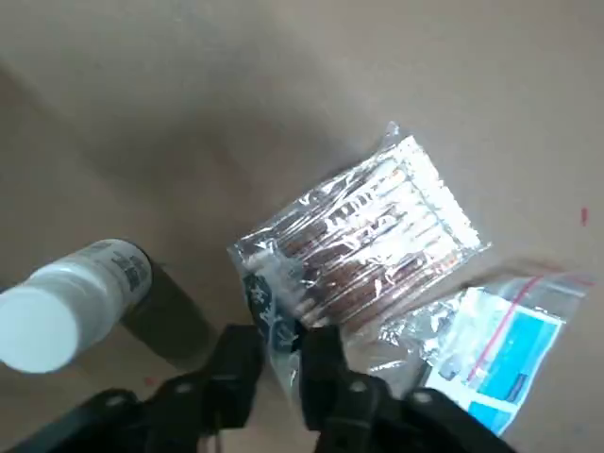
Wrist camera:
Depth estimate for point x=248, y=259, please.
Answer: 163 millimetres
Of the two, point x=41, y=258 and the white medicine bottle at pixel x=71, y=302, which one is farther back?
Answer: Point x=41, y=258
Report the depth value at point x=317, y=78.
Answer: 151 millimetres
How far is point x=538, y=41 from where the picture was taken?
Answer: 150 millimetres
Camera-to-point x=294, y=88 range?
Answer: 151 millimetres
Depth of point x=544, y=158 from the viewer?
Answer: 160 millimetres
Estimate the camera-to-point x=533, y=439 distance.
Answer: 188 millimetres
